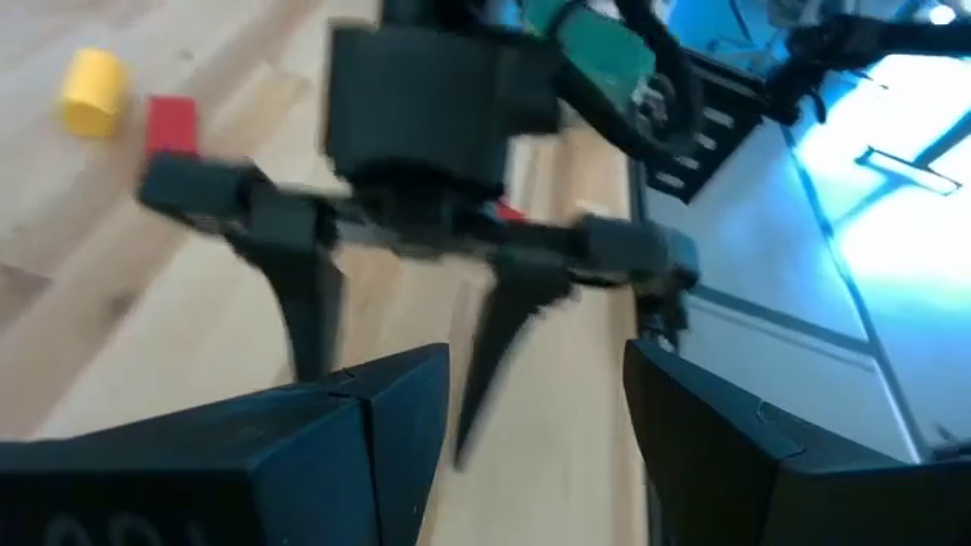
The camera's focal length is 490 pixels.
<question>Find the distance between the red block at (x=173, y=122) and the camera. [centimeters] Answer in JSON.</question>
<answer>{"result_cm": 34.9}</answer>
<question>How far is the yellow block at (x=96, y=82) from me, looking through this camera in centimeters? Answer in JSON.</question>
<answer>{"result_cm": 33.2}</answer>
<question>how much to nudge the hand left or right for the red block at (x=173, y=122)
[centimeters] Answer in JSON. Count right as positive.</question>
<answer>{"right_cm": -23.8}</answer>
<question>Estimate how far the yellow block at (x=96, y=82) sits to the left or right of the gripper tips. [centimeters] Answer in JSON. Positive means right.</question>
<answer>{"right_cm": -28.1}</answer>
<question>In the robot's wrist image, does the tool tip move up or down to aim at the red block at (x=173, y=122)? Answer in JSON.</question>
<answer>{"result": "up"}</answer>
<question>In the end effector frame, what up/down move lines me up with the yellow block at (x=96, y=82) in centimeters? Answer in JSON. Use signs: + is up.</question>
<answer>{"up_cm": 6.8}</answer>
